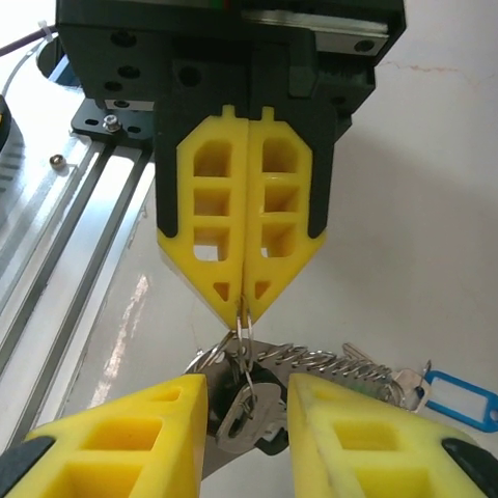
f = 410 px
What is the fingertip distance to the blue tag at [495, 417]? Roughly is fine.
198 millimetres

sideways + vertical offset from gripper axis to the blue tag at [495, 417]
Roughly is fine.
137 millimetres to the right and 111 millimetres down

